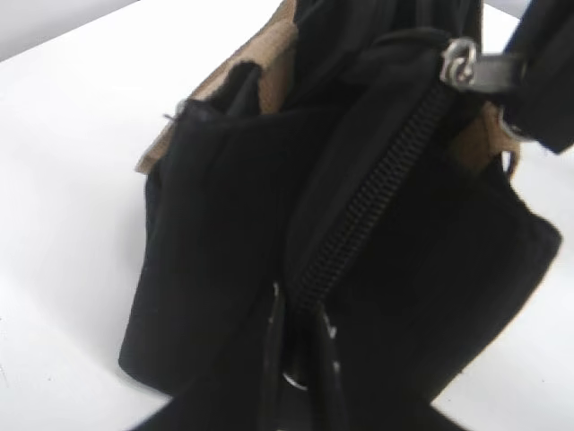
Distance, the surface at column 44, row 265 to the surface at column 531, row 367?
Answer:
The 3D distance between the surface at column 44, row 265 and the surface at column 531, row 367 comes to 26.6 centimeters.
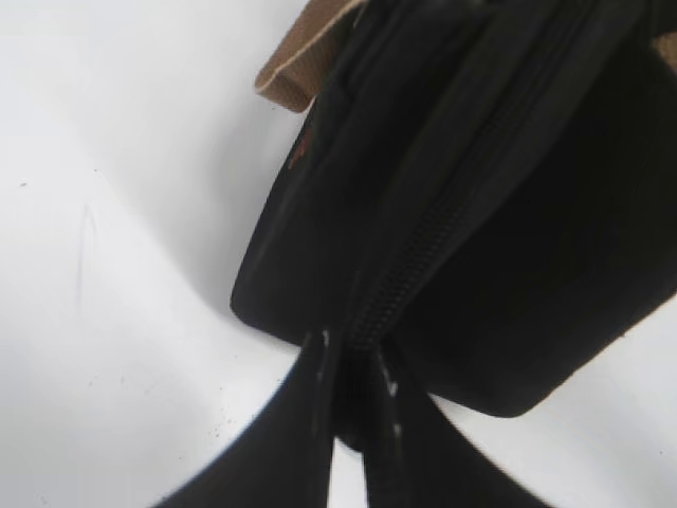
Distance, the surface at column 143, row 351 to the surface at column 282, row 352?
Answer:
The 3D distance between the surface at column 143, row 351 and the surface at column 282, row 352 comes to 5.4 centimeters.
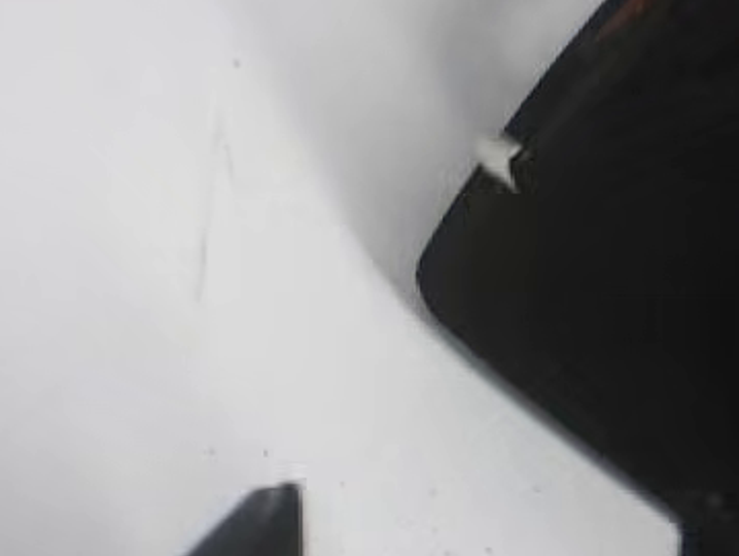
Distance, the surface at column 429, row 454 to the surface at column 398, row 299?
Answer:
The 3D distance between the surface at column 429, row 454 and the surface at column 398, row 299 comes to 3.5 centimeters.
